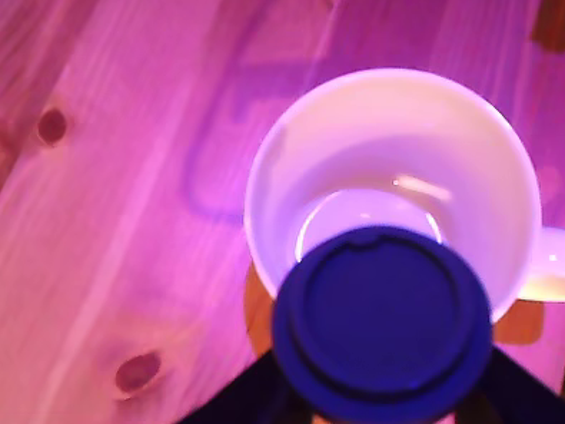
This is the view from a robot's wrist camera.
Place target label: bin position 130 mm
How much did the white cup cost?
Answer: The photo can't show what the cup cost, so I can't tell.
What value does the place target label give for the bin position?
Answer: 130 mm
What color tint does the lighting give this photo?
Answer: Pink-purple
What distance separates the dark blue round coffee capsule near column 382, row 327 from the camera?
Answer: 85 mm
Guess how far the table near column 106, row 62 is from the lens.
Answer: 275 mm
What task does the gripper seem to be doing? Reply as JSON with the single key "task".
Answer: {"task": "holding a dark blue round object over or near a white cup"}
